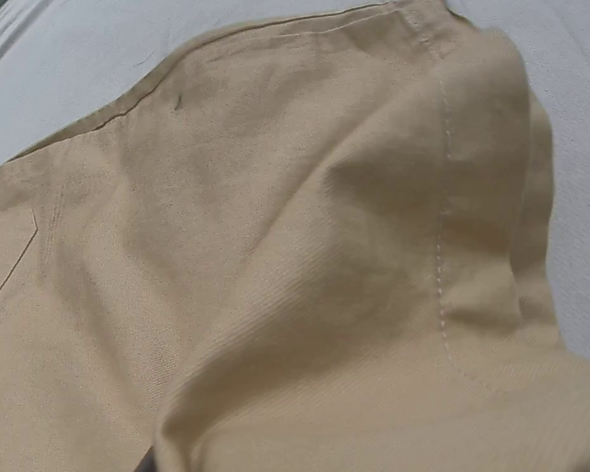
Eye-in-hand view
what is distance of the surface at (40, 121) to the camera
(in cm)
25.0
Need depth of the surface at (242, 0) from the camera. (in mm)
201
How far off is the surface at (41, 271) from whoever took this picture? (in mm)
181
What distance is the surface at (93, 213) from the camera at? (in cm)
18.7
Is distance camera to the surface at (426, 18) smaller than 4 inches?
no
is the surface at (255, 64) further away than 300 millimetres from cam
no
